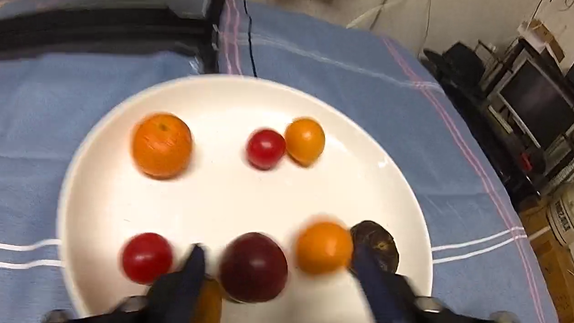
How far is the dark red plum at <254, 267> from the white plate at <93, 171> (cm)?
Answer:
Approx. 11.6 cm.
Give me the width of the dark red plum at <254, 267>, please. In cm, please.
Answer:
Approx. 3.6 cm.
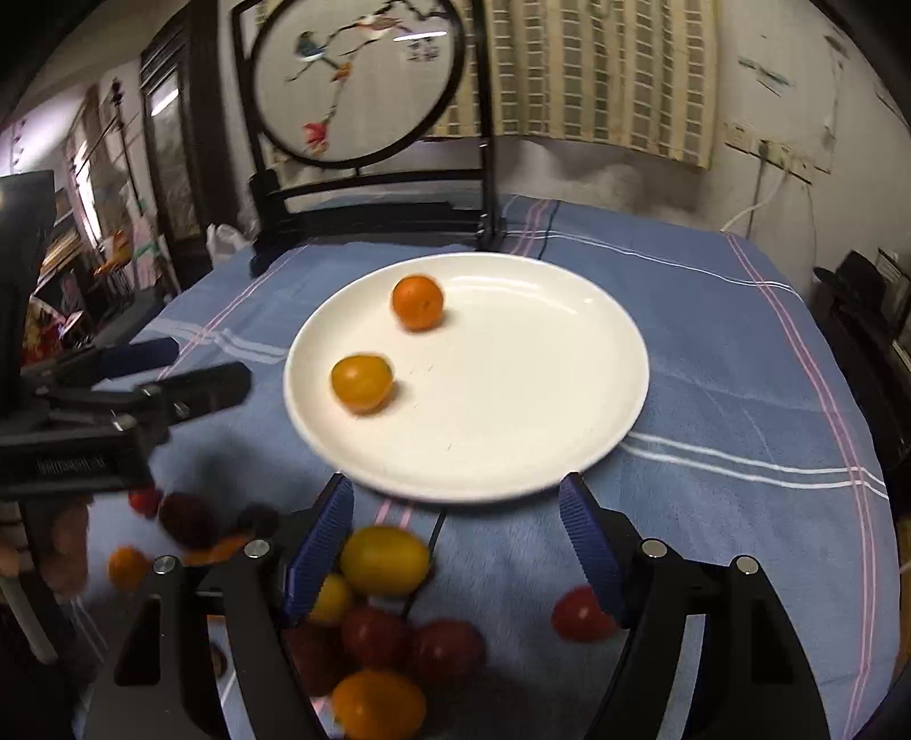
How far is the white plate at <541, 410> from the orange mandarin at <417, 302> (cm)?
Answer:
Approx. 13.0 cm.
Give me the width of the orange mandarin at <417, 302>, please. In cm, please.
Answer:
Approx. 4.3 cm.
